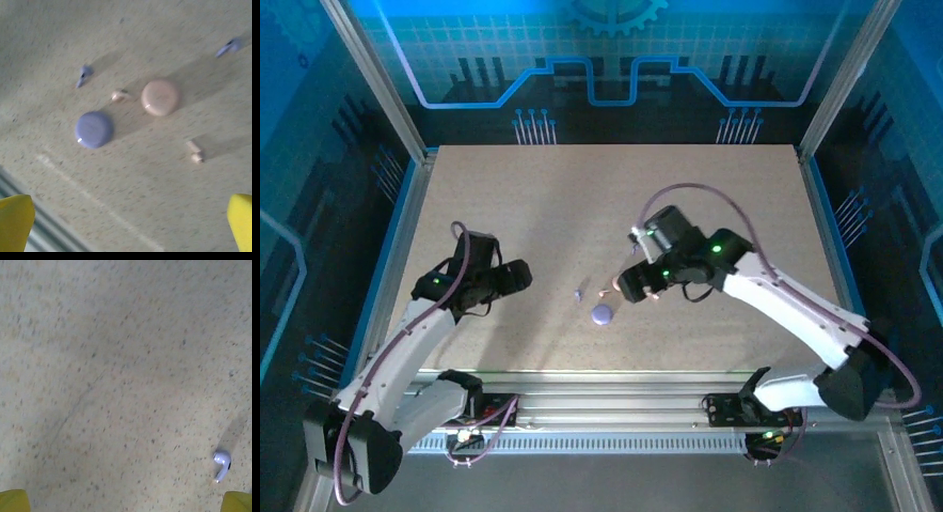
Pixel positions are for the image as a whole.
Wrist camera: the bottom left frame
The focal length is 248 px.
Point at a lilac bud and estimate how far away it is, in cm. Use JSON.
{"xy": [223, 462], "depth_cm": 24.6}
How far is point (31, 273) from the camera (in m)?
0.21
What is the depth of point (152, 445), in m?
0.24
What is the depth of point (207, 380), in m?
0.26
